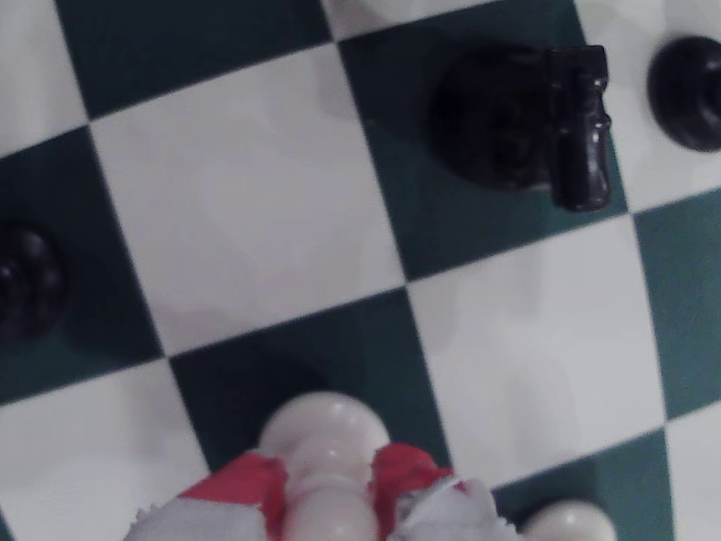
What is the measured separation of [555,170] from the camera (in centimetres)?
9.0

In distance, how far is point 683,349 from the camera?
13.2 cm

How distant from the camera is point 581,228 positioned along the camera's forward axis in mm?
126

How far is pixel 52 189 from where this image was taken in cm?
11.9

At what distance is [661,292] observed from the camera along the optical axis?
5.09 inches

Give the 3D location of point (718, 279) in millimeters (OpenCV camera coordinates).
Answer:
(60, 1, 130)

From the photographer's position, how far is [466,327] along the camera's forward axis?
0.128 m

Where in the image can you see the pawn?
[323,477]

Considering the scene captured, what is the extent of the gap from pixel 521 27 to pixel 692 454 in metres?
0.078

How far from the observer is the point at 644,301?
0.129 metres

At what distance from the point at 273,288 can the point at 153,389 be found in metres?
0.024

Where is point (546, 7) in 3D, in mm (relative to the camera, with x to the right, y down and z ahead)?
(29, -40, 119)

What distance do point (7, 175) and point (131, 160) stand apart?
2.0 cm

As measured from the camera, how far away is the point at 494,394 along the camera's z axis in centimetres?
13.0

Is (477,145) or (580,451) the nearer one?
(477,145)

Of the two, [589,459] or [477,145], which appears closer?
[477,145]

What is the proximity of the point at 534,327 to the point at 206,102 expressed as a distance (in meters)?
0.060
